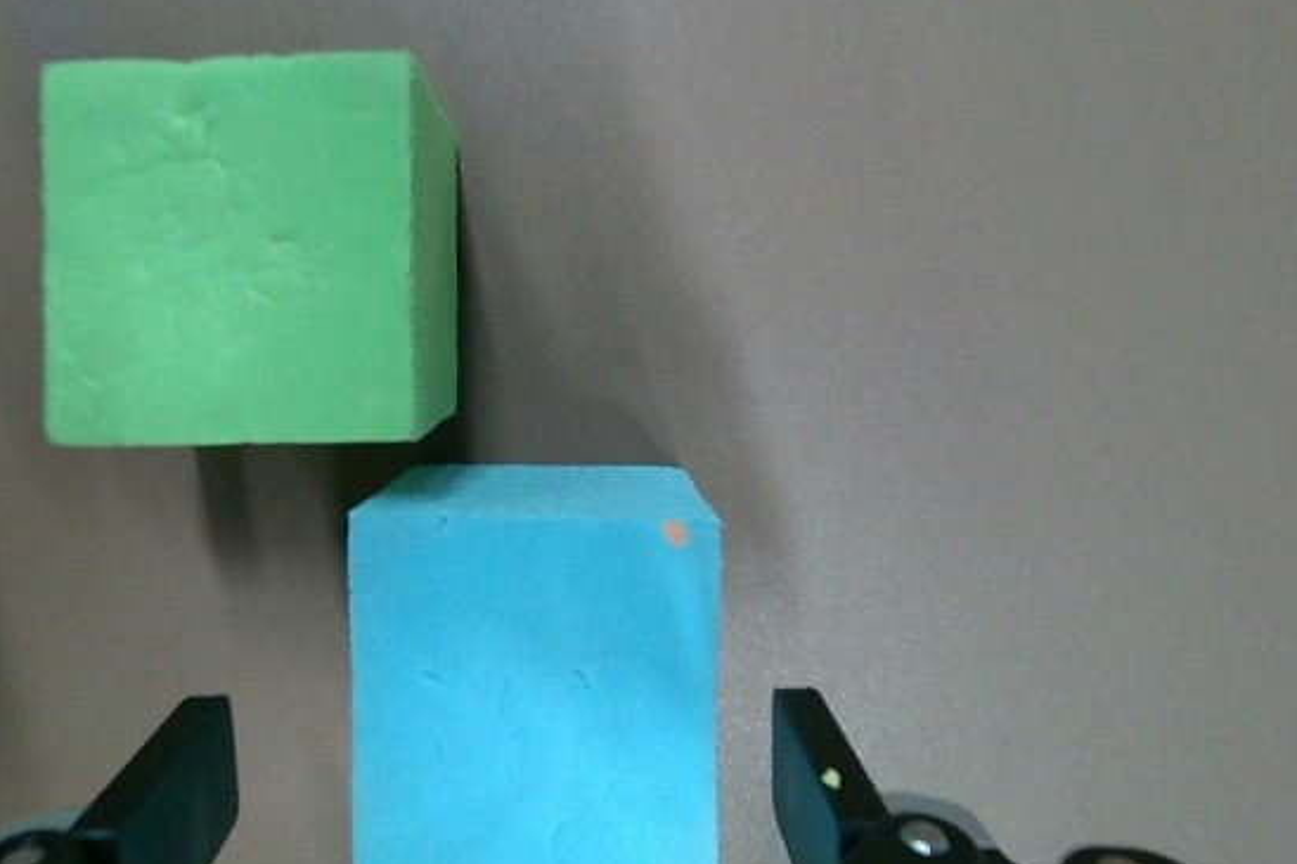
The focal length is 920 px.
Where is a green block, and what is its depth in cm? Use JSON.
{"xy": [247, 247], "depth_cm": 14.1}
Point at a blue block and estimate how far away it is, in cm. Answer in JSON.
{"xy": [536, 680], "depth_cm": 14.2}
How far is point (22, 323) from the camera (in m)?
0.199
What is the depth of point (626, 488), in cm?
17.0
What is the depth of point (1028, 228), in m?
0.196
